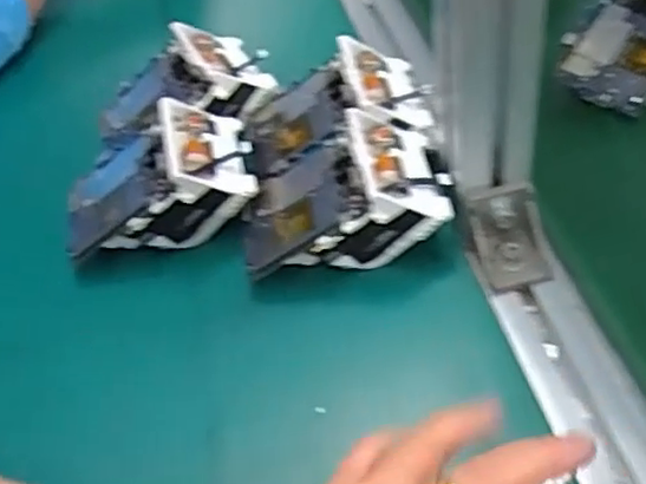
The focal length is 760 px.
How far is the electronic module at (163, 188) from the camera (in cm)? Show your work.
Endpoints: (71, 191), (258, 191)
True size ≈ 11.4 cm
Size in the image = 258 − 71 = 187 px
Depth = focal length × true size ÷ size in the image = 760 × 11.4 ÷ 187 = 46.3 cm
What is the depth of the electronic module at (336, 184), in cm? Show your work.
Endpoints: (250, 210), (454, 210)
True size ≈ 11.7 cm
Size in the image = 454 − 250 = 204 px
Depth = focal length × true size ÷ size in the image = 760 × 11.7 ÷ 204 = 43.6 cm
